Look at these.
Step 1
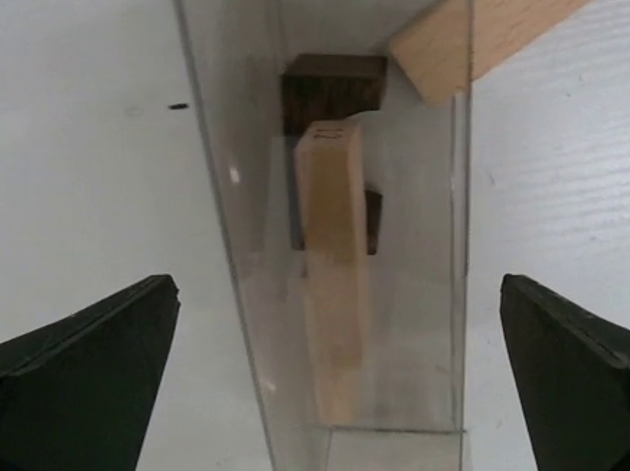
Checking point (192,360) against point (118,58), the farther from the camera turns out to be point (192,360).
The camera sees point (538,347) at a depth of 4.6 inches.
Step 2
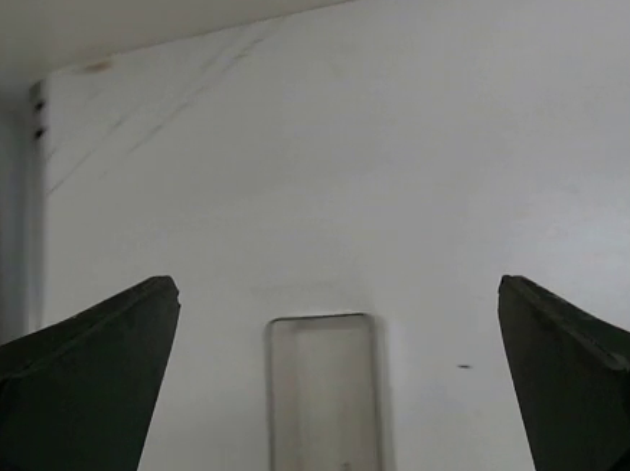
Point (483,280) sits 16.7 inches from the camera.
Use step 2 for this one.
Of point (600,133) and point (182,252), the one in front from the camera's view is point (600,133).
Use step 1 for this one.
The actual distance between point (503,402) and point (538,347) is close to 5.9 inches.
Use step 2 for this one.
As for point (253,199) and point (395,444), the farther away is point (253,199).
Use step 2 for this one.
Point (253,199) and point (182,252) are 3.1 inches apart.
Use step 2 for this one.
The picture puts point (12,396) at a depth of 3.3 inches.
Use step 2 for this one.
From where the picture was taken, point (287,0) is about 19.4 inches away.
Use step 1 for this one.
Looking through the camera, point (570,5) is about 6.5 inches away.
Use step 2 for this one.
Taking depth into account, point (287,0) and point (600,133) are 11.2 inches apart.
